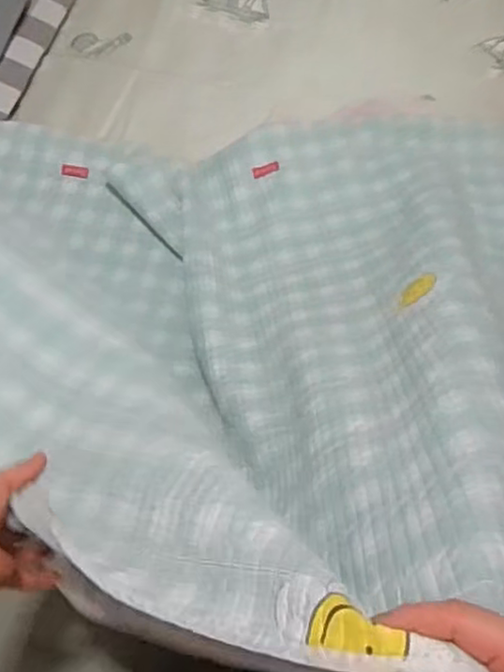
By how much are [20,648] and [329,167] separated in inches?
31.35

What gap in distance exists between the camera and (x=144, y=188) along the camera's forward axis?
3.522 ft

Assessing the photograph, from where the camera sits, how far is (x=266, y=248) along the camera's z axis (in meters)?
1.01

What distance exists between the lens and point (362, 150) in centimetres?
107.7

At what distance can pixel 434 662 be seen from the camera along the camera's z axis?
0.32 metres

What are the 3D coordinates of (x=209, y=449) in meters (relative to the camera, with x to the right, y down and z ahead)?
(-0.032, 0.084, 0.513)

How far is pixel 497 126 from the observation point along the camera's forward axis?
1.20 m

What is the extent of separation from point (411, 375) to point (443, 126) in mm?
649

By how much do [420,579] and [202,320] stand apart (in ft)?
1.72

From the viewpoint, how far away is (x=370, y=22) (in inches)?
51.84

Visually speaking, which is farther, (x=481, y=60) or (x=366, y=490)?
(x=481, y=60)

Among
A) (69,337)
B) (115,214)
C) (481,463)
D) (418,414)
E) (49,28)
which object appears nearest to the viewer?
(481,463)

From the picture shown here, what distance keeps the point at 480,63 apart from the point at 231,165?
584 mm

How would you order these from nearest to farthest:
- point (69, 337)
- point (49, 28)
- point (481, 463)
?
point (481, 463), point (69, 337), point (49, 28)

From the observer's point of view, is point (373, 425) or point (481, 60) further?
point (481, 60)

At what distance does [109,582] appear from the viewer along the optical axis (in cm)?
46.0

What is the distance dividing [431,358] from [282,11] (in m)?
0.97

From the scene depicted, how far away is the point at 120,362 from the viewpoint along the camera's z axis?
674mm

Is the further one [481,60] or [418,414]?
[481,60]

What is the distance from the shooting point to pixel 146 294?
3.395 ft

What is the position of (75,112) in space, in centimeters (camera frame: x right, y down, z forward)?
(-32.7, -41.6, 120.5)

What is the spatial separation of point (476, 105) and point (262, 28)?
448 mm

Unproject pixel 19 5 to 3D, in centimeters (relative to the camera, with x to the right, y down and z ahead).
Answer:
(-46.1, -65.6, 126.6)
